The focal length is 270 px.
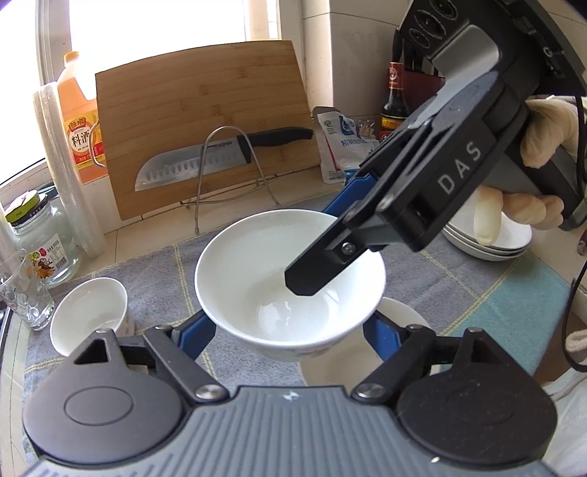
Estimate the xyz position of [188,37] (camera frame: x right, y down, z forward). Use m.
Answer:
(-0.225, -0.467, 0.450)

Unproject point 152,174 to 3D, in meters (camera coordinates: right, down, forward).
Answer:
(-0.203, -0.107, 0.363)

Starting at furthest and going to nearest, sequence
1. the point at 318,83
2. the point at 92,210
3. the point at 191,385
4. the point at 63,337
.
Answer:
the point at 318,83, the point at 92,210, the point at 63,337, the point at 191,385

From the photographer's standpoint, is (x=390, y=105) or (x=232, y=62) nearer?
(x=232, y=62)

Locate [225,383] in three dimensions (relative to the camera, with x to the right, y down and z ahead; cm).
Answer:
(-5.8, 12.6, 22.4)

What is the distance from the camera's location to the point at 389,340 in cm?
10.9

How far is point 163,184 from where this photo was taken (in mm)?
374

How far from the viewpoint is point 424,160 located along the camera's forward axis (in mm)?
75

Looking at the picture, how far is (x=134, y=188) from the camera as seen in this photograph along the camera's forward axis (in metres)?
0.358

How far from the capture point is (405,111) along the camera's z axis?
482 mm

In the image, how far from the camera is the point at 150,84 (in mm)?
333

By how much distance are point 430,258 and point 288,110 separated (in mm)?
330

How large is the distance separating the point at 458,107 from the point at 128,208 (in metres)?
0.416

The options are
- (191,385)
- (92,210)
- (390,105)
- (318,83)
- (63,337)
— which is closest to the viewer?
(191,385)

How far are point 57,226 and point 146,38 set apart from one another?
430 mm

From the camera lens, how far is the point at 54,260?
312 millimetres

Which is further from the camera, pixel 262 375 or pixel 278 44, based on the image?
pixel 278 44

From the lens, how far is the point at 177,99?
35.7 centimetres

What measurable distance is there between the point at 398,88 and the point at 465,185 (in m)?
0.520

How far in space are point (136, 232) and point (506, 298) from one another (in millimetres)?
584

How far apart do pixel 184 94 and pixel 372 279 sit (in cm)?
39.5

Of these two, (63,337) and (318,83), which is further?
(318,83)

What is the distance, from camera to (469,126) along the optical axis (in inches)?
2.61
